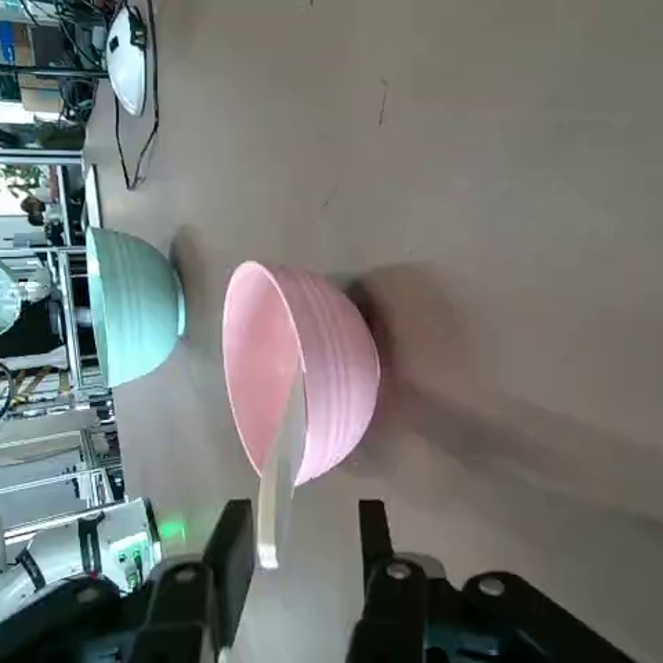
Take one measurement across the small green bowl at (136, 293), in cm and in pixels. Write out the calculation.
Actual size ≈ 16.6 cm
Opposite edges: (130, 235), (145, 374)
Apparent size = sqrt((145 - 130)^2 + (374 - 235)^2) = 140 px
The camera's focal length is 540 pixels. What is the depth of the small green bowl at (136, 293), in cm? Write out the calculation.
Depth = focal length * actual size / apparent size = 540 * 16.6 / 140 = 64.0 cm
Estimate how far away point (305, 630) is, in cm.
42.6
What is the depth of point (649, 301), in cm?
15.0
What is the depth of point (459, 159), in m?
0.211
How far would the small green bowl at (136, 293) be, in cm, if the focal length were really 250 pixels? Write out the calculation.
Depth = focal length * actual size / apparent size = 250 * 16.6 / 140 = 29.6 cm
